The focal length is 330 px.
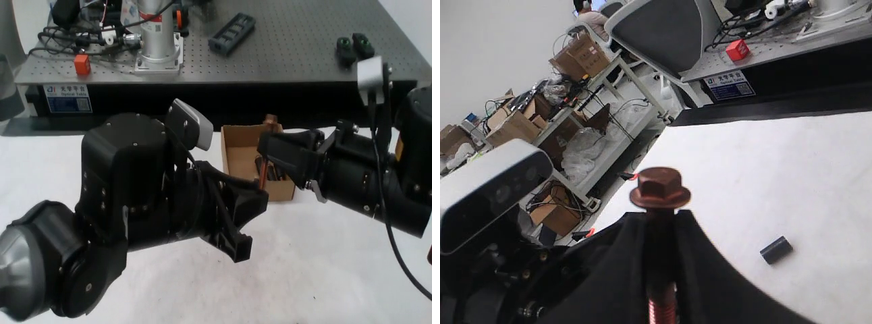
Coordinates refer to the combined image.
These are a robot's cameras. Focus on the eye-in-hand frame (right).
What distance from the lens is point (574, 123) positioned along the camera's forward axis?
301.9cm

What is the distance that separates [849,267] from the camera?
330 millimetres

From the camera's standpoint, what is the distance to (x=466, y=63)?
3.257 metres

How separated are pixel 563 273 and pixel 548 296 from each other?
2.1cm

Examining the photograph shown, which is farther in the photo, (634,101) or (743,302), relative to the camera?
(634,101)

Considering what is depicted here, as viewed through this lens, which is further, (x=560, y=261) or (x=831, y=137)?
(x=831, y=137)

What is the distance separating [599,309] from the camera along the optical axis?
0.228ft

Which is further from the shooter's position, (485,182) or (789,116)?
(789,116)

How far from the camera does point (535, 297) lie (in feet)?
0.623

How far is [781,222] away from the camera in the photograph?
421mm

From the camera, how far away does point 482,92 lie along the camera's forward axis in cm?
334.3

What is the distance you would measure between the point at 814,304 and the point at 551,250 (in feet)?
0.854

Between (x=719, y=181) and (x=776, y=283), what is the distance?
0.218m

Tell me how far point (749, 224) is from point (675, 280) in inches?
14.45

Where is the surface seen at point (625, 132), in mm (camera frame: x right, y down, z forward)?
(-273, -138, 2877)

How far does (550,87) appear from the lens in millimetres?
2445

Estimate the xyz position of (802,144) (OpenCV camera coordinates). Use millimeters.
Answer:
(220, -6, 503)
